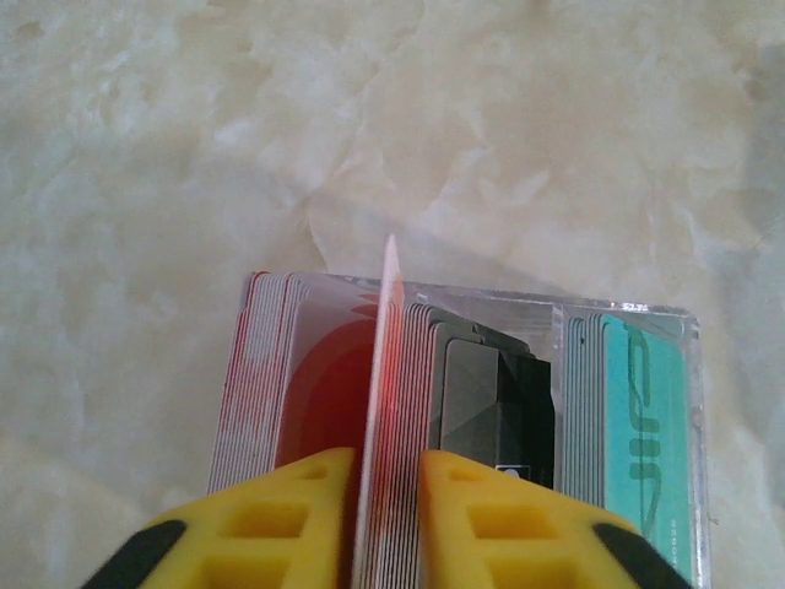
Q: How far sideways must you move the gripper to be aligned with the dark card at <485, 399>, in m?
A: 0.023m right or so.
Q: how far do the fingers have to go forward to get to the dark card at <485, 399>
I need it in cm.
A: 2.3cm.
